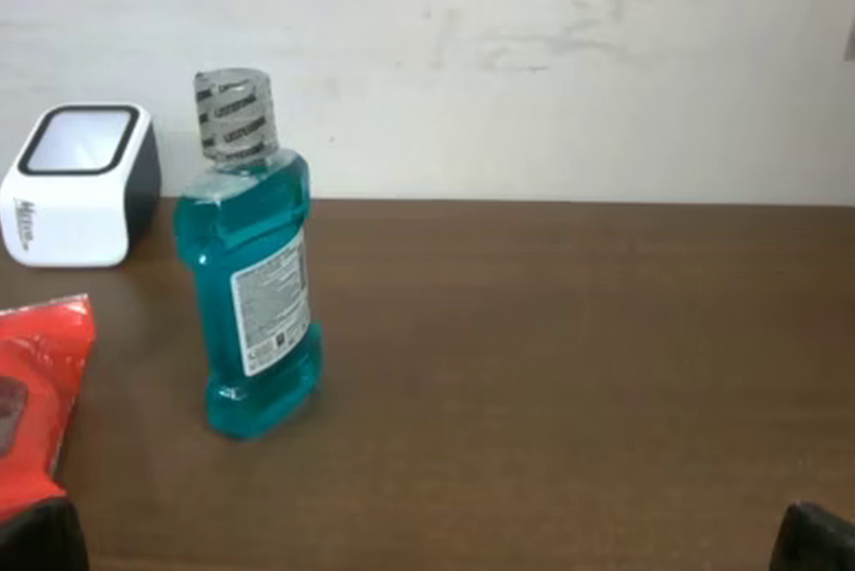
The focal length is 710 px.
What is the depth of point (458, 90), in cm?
58.6
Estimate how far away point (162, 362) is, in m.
0.42
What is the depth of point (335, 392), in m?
0.39
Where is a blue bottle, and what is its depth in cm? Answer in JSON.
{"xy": [243, 204], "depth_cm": 30.1}
